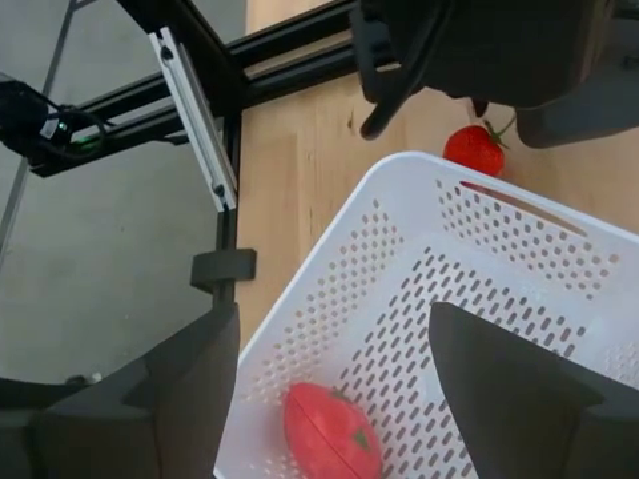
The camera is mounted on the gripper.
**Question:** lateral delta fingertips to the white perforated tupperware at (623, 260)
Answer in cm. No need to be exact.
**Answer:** 13 centimeters to the right or so.

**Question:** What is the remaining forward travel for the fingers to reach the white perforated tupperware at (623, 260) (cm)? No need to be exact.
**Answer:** It's 7 centimeters.

